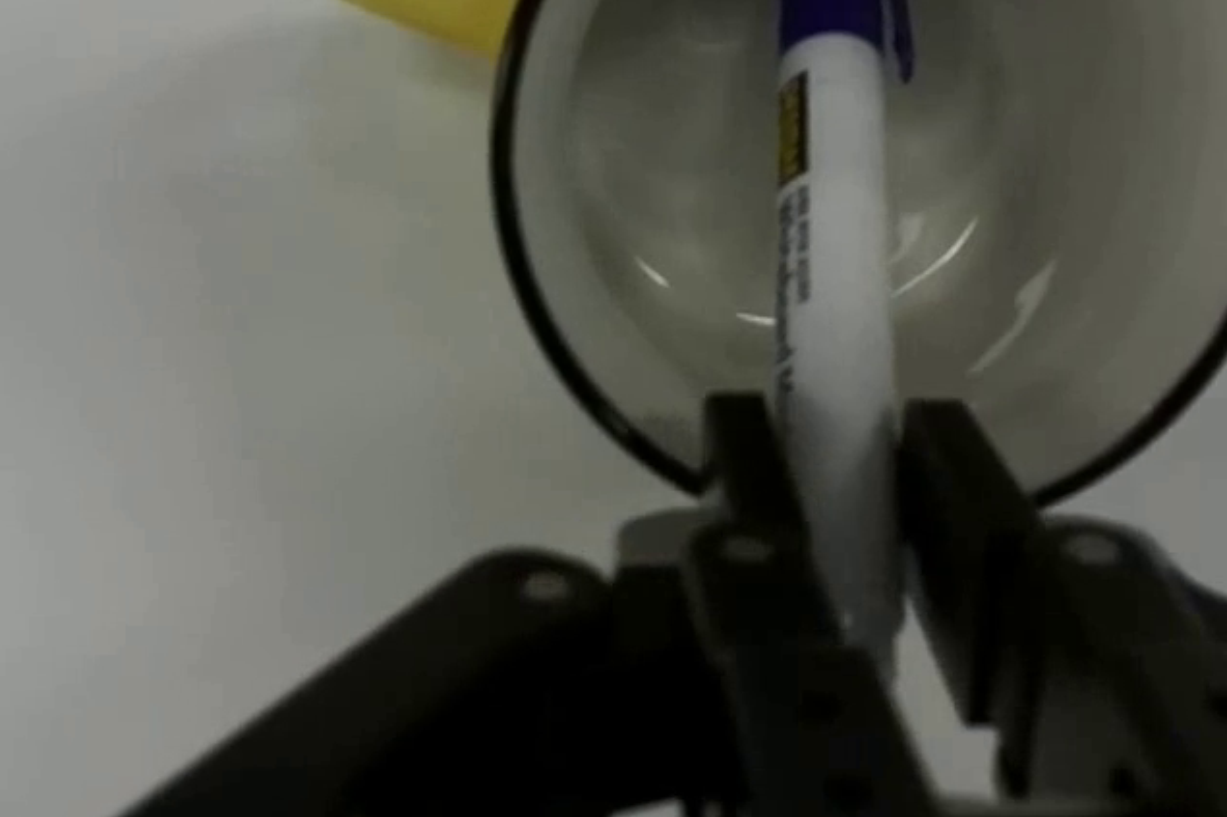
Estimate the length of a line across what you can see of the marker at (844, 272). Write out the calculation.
Real size ≈ 1.3 cm
Endpoints: (779, 271), (887, 273)
Size in pixels = √((887 − 779)² + (273 − 271)²) = 108 px
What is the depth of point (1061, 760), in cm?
11.7
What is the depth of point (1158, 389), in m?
0.17
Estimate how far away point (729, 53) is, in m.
0.24
